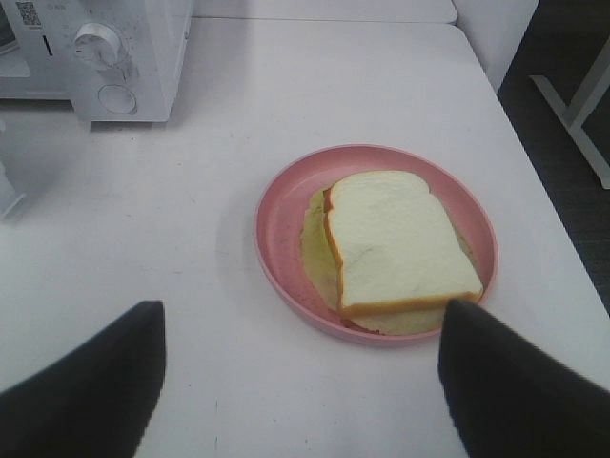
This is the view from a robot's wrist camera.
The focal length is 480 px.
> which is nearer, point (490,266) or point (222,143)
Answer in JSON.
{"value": "point (490,266)"}
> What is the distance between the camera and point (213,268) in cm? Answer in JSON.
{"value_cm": 41.3}
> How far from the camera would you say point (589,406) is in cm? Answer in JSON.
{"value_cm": 7.3}
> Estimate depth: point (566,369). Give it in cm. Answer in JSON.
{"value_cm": 8.7}
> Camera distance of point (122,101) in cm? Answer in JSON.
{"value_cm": 48.4}
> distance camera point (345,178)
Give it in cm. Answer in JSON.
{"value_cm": 42.1}
